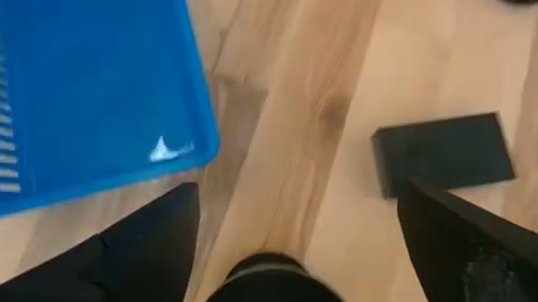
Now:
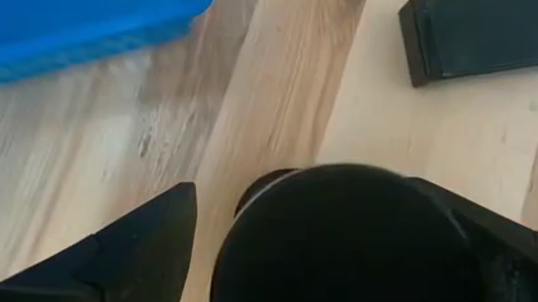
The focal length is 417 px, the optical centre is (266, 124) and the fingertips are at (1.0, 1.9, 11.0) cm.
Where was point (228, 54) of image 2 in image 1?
[232, 170]
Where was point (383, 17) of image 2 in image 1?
[358, 141]
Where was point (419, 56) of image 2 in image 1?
[387, 177]
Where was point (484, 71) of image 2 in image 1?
[442, 187]
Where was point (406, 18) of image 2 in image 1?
[376, 144]
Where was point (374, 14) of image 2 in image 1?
[350, 139]
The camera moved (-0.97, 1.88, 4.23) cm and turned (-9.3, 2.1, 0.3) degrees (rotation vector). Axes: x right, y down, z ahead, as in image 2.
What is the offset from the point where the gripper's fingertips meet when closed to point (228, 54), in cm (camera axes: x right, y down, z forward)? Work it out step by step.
In image 1: (232, 170)
Lens distortion: small
With the camera's turn undone = (232, 170) rotated by (9.3, -2.1, -0.3) degrees = (217, 102)
Shift in y = 102 - 54 = 48 px
Pixels from centre = 102 - 124 = -22 px
Depth = (focal length * move down - pixels from centre * move ahead) / shift = (417 * 1.88 - (-22) * 4.23) / 48 = (783.96 - (-93.06)) / 48 = 877.02 / 48 = 18.3 cm
Right of the camera = (x - centre x) * depth / focal length = (228 - 266) * 18.3 / 417 = -1.7 cm
Down from the camera = (y - centre y) * depth / focal length = (54 - 124) * 18.3 / 417 = -3.1 cm
From the fingertips = (right, down, depth) - fingertips = (-1.7, -3.1, 18.3) - (1.0, 1.9, 11.0) = (-2.7, -5.0, 7.3) cm
Between the fingers? no
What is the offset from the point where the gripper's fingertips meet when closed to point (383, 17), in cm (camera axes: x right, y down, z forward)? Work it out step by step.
In image 1: (358, 141)
Lens distortion: small
With the camera's turn undone = (358, 141) rotated by (9.3, -2.1, -0.3) degrees = (343, 73)
Shift in y = 73 - 17 = 56 px
Pixels from centre = 73 - 124 = -51 px
Depth = (focal length * move down - pixels from centre * move ahead) / shift = (417 * 1.88 - (-51) * 4.23) / 56 = (783.96 - (-215.73)) / 56 = 999.69 / 56 = 17.9 cm
Right of the camera = (x - centre x) * depth / focal length = (383 - 266) * 17.9 / 417 = 5.0 cm
Down from the camera = (y - centre y) * depth / focal length = (17 - 124) * 17.9 / 417 = -4.6 cm
From the fingertips = (right, down, depth) - fingertips = (5.0, -4.6, 17.9) - (1.0, 1.9, 11.0) = (4.0, -6.5, 6.9) cm
Between the fingers? no
